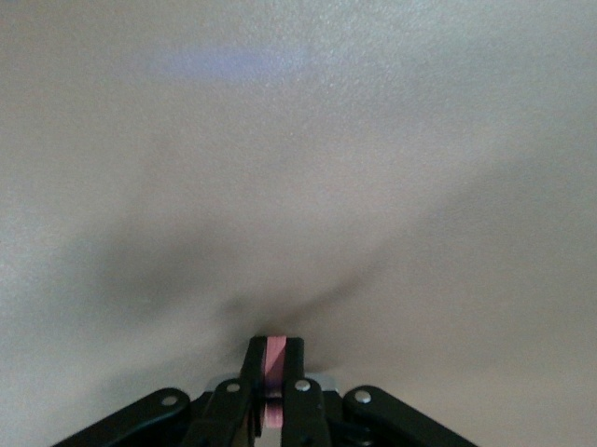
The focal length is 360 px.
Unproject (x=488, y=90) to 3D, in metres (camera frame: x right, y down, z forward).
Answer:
(0.072, -0.051, 0.137)

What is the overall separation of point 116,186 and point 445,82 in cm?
13.4

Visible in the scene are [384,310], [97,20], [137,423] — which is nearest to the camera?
[137,423]

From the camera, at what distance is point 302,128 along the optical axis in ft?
0.455

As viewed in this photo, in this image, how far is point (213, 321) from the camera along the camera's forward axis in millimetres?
156

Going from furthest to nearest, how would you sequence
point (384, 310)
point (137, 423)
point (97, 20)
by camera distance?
point (384, 310) → point (97, 20) → point (137, 423)

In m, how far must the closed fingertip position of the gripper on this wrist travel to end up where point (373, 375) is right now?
0.045

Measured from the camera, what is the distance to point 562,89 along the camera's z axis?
13.8 cm

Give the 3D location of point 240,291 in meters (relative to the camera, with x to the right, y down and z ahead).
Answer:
(-0.026, 0.028, 0.154)

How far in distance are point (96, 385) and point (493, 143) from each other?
0.200m

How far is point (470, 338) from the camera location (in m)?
0.162

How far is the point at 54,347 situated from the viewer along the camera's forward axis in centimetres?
15.7

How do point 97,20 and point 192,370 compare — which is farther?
point 192,370

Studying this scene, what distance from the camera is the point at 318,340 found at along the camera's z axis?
160mm

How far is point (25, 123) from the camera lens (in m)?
0.135

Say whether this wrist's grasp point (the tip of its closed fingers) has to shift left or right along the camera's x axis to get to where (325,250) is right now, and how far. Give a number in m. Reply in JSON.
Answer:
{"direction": "right", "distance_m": 0.021}

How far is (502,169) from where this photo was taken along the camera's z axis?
0.474ft

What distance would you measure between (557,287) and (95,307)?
0.201 meters

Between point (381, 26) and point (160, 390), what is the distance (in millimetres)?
145

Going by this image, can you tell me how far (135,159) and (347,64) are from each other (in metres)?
0.089

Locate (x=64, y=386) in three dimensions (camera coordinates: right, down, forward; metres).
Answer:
(-0.107, 0.074, 0.162)

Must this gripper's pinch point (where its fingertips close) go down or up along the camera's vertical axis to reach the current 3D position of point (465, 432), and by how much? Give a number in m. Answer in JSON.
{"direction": "down", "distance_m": 0.042}

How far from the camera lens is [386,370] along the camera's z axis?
16.5cm

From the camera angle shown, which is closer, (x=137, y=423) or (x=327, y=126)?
(x=137, y=423)

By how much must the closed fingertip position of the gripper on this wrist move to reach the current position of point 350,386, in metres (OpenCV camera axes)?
(0.034, 0.015, 0.002)

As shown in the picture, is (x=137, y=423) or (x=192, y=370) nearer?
(x=137, y=423)

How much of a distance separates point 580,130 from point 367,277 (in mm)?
102
